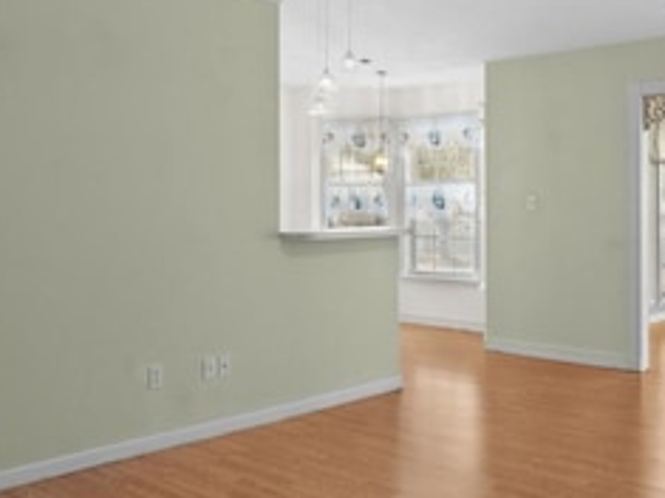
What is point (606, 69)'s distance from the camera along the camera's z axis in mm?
6534

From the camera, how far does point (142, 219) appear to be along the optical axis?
13.7ft

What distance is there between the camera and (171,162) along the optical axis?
14.1 ft

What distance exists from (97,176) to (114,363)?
2.89ft

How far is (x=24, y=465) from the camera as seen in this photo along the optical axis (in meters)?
3.82

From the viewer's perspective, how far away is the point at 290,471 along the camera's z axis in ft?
13.1

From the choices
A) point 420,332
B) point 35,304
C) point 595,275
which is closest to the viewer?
point 35,304

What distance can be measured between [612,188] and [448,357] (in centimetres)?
187

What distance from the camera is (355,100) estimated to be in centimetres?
917

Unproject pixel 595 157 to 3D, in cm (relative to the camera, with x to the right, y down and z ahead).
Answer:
(208, -73, 664)

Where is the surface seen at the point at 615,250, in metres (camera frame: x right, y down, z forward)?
(2.19, 0.00, 6.54)

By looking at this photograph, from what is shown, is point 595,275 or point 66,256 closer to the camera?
point 66,256

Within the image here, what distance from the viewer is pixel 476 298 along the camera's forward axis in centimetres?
848

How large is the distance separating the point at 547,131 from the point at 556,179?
406 mm

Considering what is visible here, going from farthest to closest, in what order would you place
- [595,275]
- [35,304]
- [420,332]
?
[420,332], [595,275], [35,304]

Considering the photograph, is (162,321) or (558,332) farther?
(558,332)

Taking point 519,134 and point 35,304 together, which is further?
point 519,134

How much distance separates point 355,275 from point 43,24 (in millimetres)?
2378

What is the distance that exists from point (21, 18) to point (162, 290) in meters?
1.42

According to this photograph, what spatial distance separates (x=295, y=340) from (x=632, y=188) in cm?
303

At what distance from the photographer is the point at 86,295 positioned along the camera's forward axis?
3993 mm

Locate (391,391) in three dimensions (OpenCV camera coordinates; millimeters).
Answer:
(394, 914, 5607)

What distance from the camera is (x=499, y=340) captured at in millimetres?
7344
